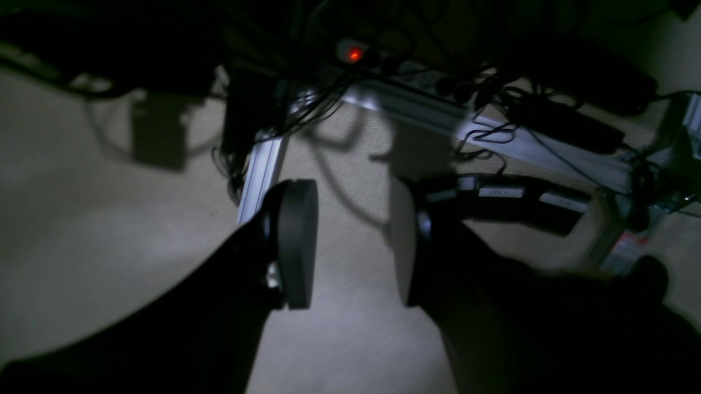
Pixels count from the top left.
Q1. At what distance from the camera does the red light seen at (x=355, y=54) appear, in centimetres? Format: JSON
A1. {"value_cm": 63.8}

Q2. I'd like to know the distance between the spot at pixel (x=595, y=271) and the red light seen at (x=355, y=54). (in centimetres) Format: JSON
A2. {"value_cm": 73.6}

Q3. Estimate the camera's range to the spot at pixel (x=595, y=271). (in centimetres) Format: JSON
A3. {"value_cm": 69.1}

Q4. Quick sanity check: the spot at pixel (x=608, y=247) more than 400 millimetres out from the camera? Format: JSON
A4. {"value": true}

